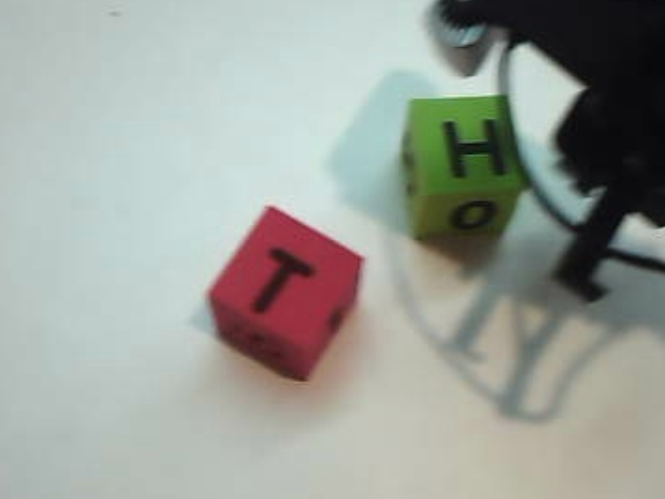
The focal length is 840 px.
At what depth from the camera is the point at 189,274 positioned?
419mm

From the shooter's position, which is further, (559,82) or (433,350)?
(559,82)

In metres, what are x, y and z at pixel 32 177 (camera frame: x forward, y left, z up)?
(0.438, 0.147, 0.035)

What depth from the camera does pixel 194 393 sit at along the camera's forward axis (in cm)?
39.5

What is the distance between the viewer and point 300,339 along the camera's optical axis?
1.168 ft

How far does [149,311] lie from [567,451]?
209 millimetres

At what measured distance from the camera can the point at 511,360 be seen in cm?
40.6

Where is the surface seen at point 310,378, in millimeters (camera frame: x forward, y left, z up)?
(400, 11, -61)

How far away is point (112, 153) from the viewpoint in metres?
0.445

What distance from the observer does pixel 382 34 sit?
0.483m

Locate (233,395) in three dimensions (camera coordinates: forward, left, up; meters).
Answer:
(0.396, 0.046, -0.068)

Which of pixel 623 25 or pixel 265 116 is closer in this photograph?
pixel 623 25

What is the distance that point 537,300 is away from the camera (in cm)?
41.9

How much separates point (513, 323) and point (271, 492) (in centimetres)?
14.2

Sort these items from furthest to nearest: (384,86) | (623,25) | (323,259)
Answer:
(384,86)
(323,259)
(623,25)

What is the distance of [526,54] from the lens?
1.578 feet

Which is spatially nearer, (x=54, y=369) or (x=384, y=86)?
(x=54, y=369)

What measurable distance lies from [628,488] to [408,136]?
0.197 meters

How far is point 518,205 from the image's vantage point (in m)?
0.409

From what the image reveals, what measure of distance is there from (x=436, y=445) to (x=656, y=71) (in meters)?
0.195

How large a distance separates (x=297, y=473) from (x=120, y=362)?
0.318ft

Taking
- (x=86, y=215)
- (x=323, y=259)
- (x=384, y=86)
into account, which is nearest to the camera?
(x=323, y=259)

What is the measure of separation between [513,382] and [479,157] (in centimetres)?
11.0
